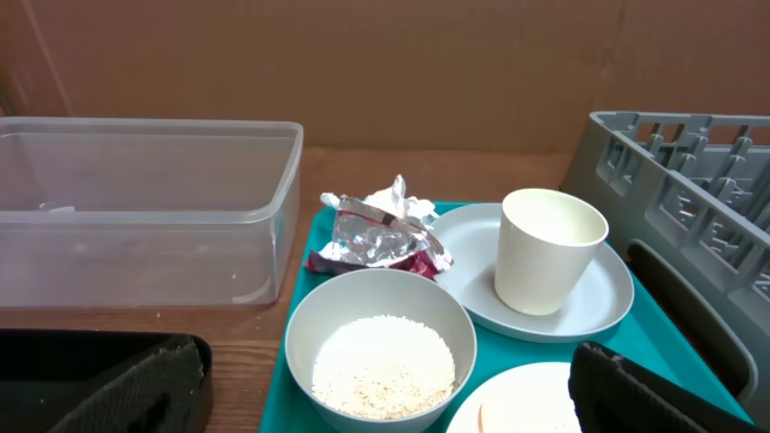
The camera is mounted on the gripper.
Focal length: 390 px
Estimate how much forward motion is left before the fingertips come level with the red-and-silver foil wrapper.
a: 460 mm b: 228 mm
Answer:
b
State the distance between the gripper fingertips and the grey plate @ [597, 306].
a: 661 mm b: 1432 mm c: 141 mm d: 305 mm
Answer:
d
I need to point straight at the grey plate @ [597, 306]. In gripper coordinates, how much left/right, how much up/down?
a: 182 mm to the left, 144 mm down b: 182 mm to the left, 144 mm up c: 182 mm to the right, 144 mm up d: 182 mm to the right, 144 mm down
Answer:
d
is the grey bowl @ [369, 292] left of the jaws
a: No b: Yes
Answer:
b
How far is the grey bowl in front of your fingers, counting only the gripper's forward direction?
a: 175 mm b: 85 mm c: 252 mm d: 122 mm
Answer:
a
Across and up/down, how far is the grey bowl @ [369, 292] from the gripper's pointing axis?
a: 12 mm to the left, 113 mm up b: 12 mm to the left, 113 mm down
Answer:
b
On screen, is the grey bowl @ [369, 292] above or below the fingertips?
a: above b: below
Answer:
a
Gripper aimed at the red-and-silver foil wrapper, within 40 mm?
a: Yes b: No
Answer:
b
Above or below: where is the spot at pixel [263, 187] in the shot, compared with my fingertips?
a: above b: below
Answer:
a
